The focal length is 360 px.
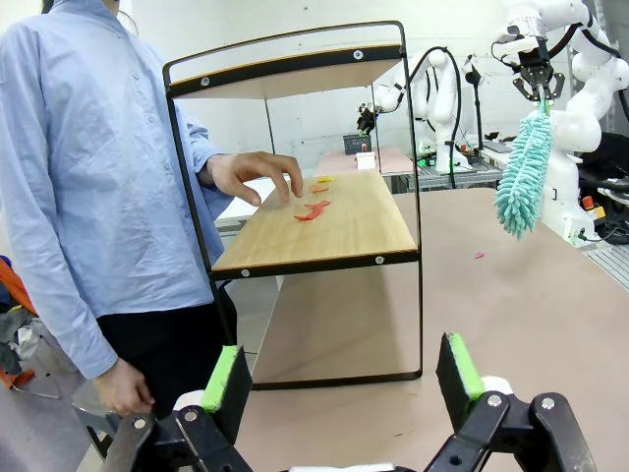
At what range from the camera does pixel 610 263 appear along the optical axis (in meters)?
0.749

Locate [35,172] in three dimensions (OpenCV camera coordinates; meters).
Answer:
(-0.346, -0.085, 0.340)

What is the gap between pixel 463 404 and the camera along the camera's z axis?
98 mm

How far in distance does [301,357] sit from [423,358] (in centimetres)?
15.4

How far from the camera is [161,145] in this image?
505 millimetres

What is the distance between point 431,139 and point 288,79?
241.7 cm

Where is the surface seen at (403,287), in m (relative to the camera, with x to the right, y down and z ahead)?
(0.145, 0.076, 0.570)

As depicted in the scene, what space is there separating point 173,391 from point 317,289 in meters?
0.308

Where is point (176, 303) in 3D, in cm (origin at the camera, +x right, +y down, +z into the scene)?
(-20.2, 9.0, 49.0)

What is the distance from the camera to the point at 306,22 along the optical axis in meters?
3.094

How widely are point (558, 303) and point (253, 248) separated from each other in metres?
0.449

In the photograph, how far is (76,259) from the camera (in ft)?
1.329

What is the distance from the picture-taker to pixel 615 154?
6.400 feet

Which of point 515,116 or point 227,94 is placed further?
point 515,116

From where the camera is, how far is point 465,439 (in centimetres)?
7.5

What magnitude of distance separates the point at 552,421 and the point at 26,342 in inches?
83.94

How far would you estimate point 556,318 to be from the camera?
418 millimetres

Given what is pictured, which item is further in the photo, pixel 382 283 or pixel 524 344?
pixel 382 283

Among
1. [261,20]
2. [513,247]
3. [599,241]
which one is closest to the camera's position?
[513,247]

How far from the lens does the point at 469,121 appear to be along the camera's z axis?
258.5cm

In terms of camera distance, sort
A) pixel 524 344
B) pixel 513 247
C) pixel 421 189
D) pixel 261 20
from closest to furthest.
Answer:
pixel 524 344
pixel 513 247
pixel 421 189
pixel 261 20

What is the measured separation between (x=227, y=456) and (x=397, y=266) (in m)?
0.584

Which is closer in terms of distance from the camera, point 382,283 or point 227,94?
point 227,94
